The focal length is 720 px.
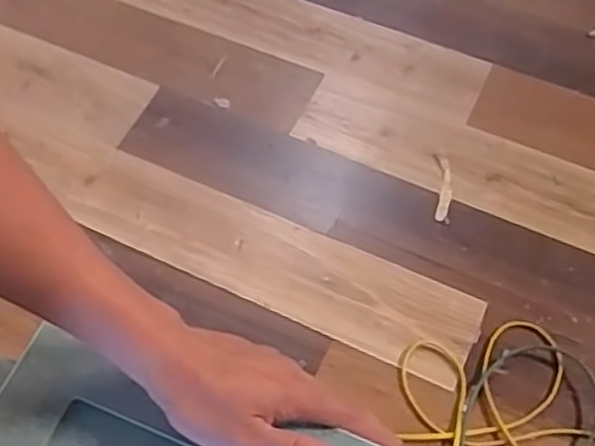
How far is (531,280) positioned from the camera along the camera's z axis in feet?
4.851

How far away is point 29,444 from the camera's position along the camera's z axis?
48.2cm

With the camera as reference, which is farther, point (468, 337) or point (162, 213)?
point (162, 213)

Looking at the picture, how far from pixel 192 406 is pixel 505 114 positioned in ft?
4.540

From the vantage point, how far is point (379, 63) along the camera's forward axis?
1782mm

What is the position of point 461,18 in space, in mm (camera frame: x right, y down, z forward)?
(413, -515, 1827)

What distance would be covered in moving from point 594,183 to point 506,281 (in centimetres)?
31.7

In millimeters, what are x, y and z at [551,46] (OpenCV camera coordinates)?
(620, -431, 1770)

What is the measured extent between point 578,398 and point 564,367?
6.2cm

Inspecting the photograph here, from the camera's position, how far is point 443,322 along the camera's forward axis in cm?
144.1

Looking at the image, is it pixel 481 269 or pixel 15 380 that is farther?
pixel 481 269

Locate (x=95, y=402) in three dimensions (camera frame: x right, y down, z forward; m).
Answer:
(-0.140, 0.125, 0.498)

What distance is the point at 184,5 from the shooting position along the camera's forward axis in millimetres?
1880

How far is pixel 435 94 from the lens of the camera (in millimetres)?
1708

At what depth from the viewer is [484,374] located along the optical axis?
4.512ft

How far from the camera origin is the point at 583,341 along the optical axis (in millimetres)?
1416

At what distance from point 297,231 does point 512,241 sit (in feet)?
1.491

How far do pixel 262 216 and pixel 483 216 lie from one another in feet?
1.568

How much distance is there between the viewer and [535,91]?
67.50 inches

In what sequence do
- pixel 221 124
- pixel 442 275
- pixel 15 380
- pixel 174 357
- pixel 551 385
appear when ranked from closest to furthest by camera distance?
1. pixel 174 357
2. pixel 15 380
3. pixel 551 385
4. pixel 442 275
5. pixel 221 124

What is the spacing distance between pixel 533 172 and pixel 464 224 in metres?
0.204

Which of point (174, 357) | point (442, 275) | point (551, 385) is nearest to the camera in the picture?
point (174, 357)
